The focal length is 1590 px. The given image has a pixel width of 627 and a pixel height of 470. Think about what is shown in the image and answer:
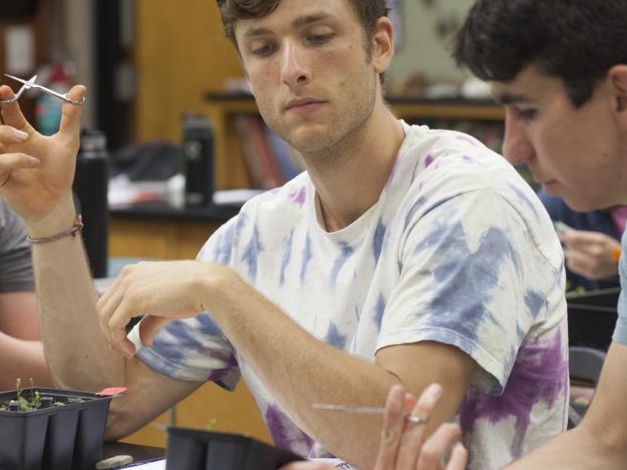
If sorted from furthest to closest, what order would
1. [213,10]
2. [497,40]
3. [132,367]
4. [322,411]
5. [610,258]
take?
1. [213,10]
2. [610,258]
3. [132,367]
4. [322,411]
5. [497,40]

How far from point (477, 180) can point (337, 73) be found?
25 centimetres

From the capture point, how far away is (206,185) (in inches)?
205

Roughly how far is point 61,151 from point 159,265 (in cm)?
42

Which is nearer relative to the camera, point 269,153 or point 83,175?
point 83,175

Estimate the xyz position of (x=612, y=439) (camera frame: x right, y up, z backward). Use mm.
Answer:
(353, -241, -1872)

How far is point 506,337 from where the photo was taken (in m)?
2.02

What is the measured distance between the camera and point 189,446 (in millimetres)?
1630

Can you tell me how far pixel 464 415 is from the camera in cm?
213

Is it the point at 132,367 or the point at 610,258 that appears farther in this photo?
the point at 610,258

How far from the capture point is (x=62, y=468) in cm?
205

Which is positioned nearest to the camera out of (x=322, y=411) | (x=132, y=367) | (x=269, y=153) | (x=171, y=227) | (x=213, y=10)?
(x=322, y=411)

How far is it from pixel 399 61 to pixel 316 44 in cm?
509

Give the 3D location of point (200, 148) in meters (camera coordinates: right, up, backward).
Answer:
(-0.37, 0.28, -5.20)

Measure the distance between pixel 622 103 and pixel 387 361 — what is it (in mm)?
525

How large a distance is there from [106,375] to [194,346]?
0.15m

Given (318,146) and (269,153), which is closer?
(318,146)

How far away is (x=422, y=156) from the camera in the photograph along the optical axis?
219cm

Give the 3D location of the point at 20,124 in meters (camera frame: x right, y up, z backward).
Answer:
(-0.44, 0.17, -2.38)

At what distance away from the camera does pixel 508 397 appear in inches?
84.2

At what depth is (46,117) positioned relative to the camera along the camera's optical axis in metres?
6.58

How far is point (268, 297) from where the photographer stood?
228cm

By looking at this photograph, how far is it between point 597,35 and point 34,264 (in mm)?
1077
